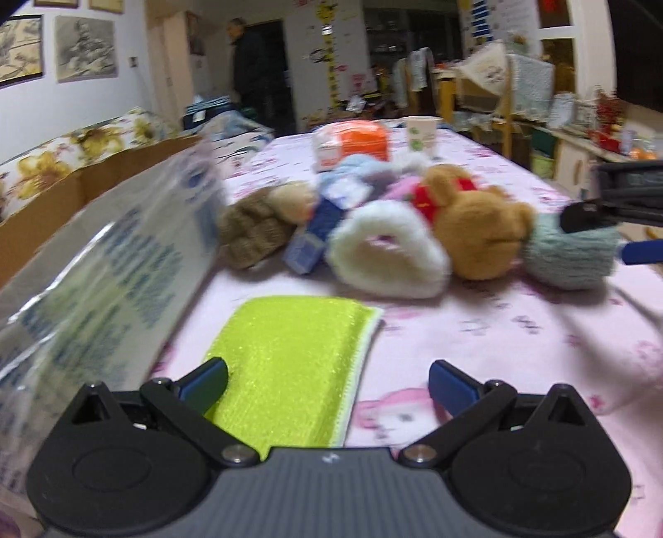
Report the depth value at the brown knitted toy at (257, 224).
21.9 cm, roughly.
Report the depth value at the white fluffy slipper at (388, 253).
17.6 cm, roughly.
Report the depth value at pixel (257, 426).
11.8 cm, roughly.
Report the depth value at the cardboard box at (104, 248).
12.1 cm, roughly.
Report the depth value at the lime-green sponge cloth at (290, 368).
13.8 cm, roughly.
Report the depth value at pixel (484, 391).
9.4 cm, roughly.
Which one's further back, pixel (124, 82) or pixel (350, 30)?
Pixel (350, 30) is deeper.
